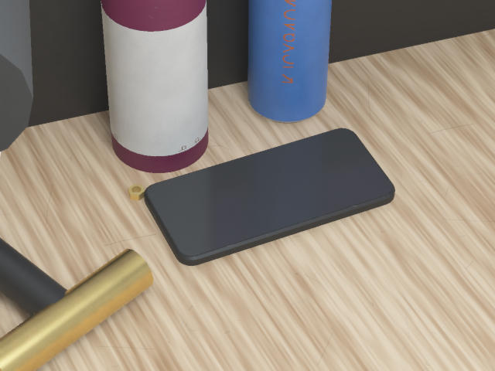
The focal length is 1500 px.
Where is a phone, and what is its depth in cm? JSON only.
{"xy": [267, 195], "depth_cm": 94.1}
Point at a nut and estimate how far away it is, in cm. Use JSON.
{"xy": [134, 189], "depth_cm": 95.3}
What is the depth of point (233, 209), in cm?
93.3
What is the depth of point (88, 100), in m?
0.999
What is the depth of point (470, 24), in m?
1.067
